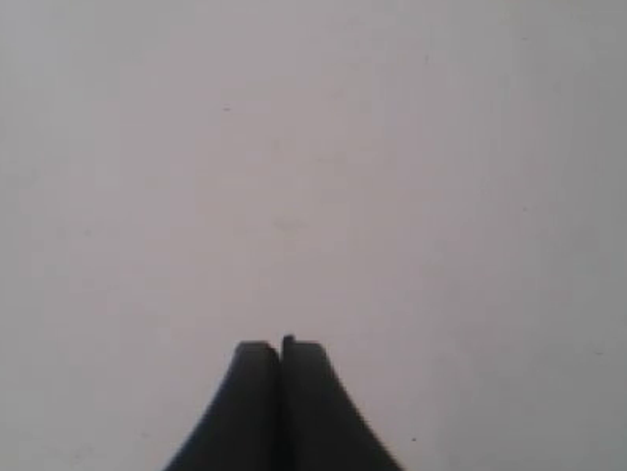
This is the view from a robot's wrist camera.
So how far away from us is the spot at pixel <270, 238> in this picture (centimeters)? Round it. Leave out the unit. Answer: 27
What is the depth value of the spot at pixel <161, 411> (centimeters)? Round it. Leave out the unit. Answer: 23
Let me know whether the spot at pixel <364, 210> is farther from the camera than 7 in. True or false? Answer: True.
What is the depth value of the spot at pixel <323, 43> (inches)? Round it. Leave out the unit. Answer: 13
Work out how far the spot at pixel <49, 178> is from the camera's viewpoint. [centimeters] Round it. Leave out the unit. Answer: 30
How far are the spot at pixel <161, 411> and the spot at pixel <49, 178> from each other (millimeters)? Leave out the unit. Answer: 113
